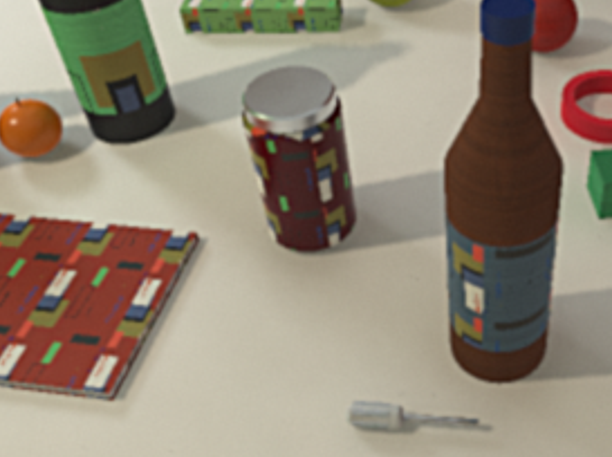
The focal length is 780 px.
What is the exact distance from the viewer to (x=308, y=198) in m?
0.653

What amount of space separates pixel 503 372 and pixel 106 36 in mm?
478

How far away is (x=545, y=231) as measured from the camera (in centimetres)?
47.7

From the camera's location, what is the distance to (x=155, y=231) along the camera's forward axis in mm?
740

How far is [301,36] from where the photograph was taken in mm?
962

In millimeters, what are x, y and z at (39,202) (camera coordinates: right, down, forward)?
(-248, -28, 807)

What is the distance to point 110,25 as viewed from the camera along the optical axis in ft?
2.494

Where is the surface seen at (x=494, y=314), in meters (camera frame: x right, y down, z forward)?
(0.129, 0.059, 0.526)

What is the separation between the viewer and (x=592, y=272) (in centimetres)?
63.9

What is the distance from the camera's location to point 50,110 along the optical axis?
0.837 meters

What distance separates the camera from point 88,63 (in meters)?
0.784
